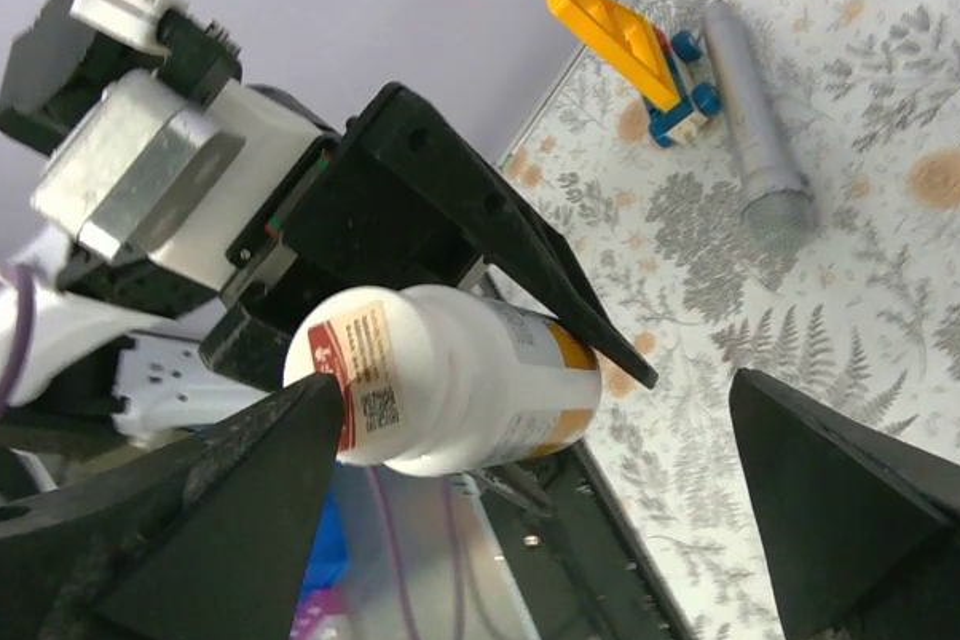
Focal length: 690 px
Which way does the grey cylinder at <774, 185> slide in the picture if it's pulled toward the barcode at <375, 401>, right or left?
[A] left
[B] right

[A] left

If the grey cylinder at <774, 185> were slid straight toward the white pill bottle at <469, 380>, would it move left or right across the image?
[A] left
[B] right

[A] left

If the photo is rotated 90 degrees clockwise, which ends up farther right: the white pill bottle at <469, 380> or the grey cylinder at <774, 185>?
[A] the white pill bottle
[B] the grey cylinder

[B] the grey cylinder

